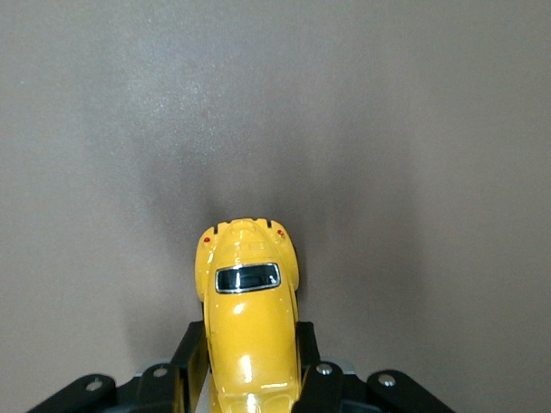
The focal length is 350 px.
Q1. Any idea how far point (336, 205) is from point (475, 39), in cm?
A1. About 10.7cm.

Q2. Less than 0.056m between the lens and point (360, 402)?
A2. no

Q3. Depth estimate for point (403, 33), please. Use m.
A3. It's about 0.170m away.

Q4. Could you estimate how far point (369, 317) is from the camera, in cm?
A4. Maybe 18.3cm.

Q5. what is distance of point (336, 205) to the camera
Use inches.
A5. Point (336, 205) sits about 6.9in away.

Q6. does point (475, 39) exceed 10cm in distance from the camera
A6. yes

